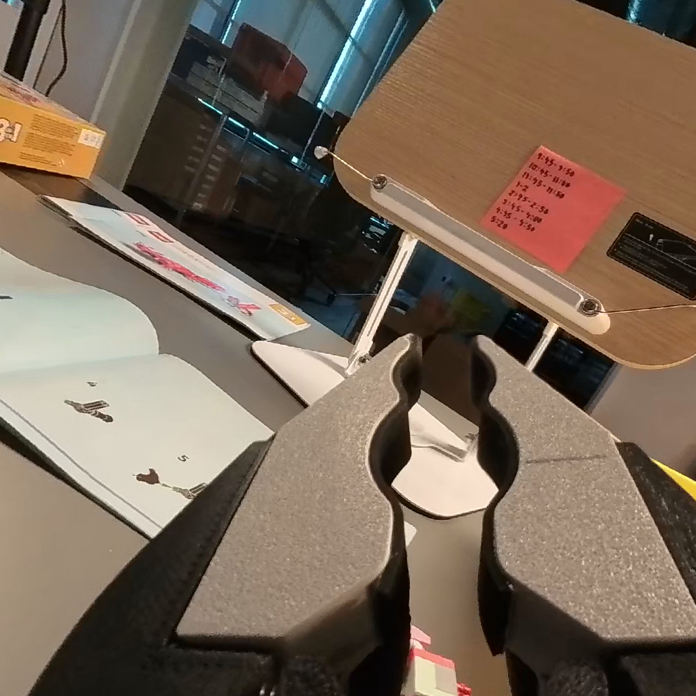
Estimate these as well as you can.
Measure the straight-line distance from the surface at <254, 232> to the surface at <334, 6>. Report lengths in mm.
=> 2353 mm.
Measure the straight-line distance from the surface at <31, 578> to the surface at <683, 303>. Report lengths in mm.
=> 371 mm.
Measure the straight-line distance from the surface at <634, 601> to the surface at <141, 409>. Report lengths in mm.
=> 267 mm.
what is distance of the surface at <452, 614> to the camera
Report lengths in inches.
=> 9.7 in.
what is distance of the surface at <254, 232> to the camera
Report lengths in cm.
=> 456.8 cm.
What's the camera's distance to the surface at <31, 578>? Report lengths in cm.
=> 17.9 cm.
